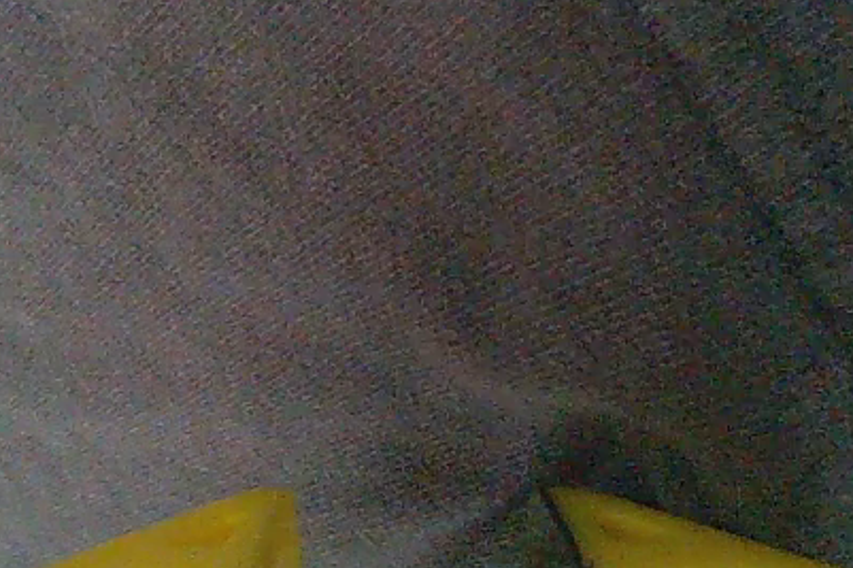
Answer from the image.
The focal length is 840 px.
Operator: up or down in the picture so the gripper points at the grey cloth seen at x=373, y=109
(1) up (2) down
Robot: (1) up
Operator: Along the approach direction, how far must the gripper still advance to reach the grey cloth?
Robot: 0.7 cm.
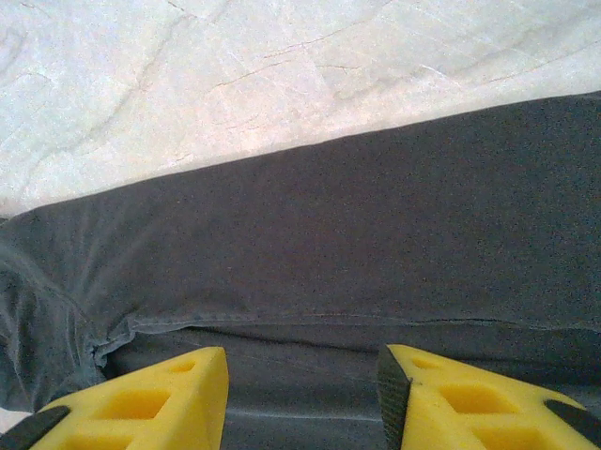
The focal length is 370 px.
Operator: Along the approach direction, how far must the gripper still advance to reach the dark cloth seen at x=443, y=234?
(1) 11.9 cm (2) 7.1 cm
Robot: (1) 11.9 cm
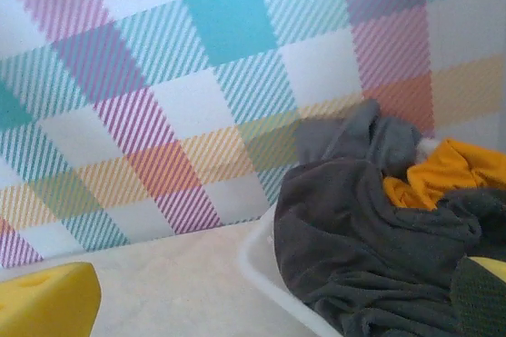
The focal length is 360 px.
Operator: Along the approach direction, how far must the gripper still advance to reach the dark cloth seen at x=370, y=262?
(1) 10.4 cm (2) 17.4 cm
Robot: (2) 17.4 cm
